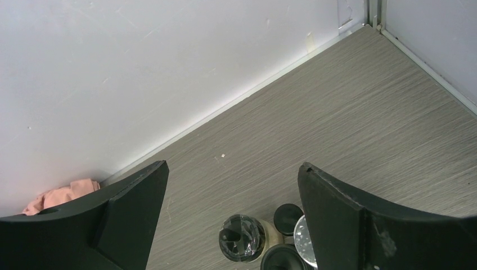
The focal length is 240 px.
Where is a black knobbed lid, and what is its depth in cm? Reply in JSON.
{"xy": [242, 232], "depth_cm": 32.5}
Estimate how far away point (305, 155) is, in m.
0.444
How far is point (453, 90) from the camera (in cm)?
38.4
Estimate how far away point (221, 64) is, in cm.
50.3
